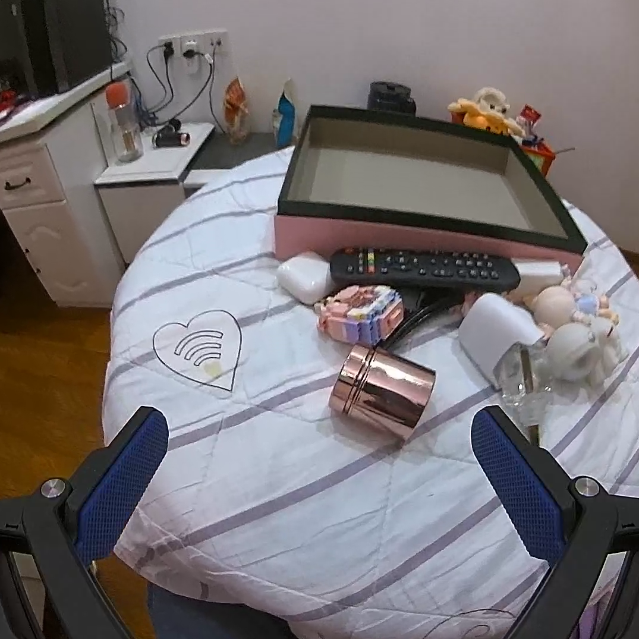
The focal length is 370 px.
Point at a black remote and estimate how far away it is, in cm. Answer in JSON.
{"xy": [423, 268], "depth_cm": 26.1}
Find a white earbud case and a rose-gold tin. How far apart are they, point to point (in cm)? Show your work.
White earbud case: pixel (306, 276), depth ~ 27.5 cm
Rose-gold tin: pixel (381, 391), depth ~ 19.3 cm
Gap in the image plane ~ 8.0 cm
Depth gap = 27.5 - 19.3 = 8.2 cm
Straight-line distance = sqrt(gap in the image plane**2 + depth gap**2) = sqrt(8.0**2 + 8.2**2) = 11.5 cm
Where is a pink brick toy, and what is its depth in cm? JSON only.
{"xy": [361, 314], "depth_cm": 23.0}
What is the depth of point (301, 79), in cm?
105.4
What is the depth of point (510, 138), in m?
0.410
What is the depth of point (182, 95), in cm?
107.4
